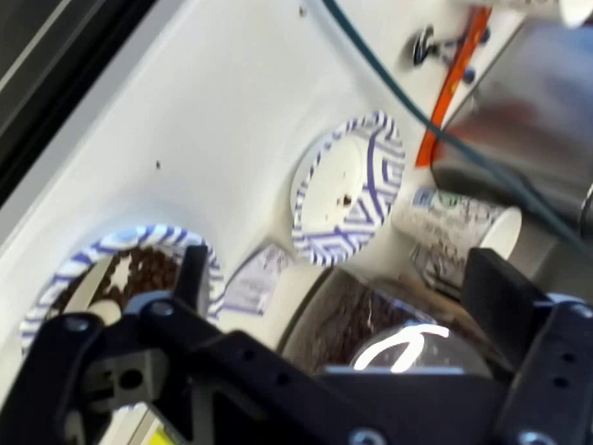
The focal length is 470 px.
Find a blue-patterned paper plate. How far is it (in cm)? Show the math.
Position in the image: (327, 246)
Opposite edges: (299, 254), (393, 121)
Span in pixels = sqrt((393 - 299)**2 + (254 - 121)**2) = 163 px
Actual span ~ 14.8 cm
Distance = focal length * actual span / span in pixels = 470 * 14.8 / 163 = 42.7 cm
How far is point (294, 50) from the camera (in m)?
0.360
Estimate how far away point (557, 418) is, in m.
0.073
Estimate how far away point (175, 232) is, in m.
0.313
